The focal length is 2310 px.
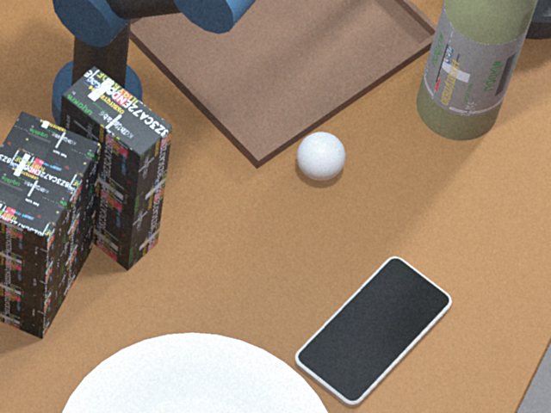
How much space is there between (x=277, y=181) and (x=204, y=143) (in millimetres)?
75

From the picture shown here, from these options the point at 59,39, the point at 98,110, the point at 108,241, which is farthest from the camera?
the point at 59,39

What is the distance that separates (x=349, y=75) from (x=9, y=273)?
1.352ft

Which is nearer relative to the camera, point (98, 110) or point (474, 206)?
point (98, 110)

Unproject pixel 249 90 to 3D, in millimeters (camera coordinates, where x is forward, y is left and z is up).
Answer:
(2091, 24, 105)

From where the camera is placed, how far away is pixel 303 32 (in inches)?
83.93

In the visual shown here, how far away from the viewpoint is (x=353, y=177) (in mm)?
2058

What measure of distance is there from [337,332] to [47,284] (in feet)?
0.85

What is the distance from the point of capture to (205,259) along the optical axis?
199.7 centimetres

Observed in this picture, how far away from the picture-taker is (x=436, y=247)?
2029 mm

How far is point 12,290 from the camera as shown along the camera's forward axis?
1.89 meters

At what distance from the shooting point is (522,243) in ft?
6.70

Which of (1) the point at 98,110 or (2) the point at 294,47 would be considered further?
(2) the point at 294,47

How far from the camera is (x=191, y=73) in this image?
6.869 feet

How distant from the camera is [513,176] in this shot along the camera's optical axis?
2077mm

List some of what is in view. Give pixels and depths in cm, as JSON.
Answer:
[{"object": "box", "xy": [44, 218], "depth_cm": 180.4}, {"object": "phone", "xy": [373, 331], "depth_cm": 196.9}]

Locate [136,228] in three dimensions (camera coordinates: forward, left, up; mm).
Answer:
(1929, 116, -18)

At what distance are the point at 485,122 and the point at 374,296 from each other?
0.20m
